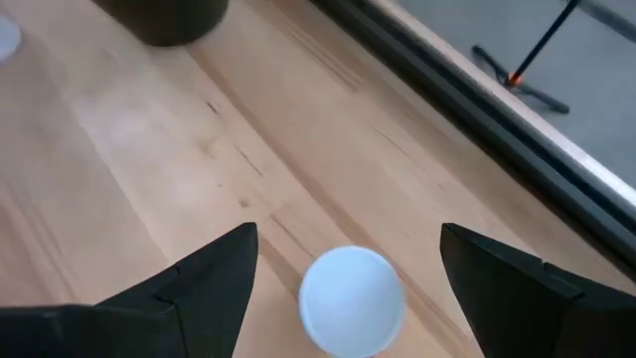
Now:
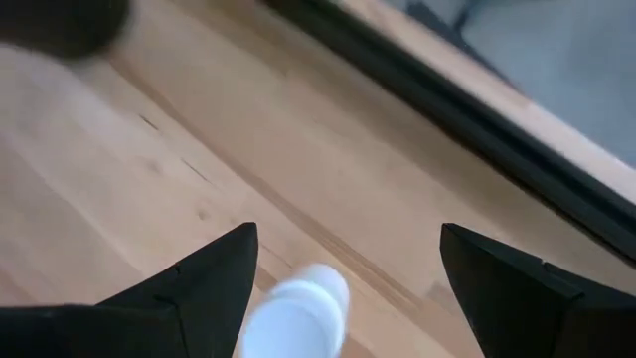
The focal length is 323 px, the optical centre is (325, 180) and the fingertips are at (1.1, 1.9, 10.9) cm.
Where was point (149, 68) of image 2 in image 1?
[224, 60]
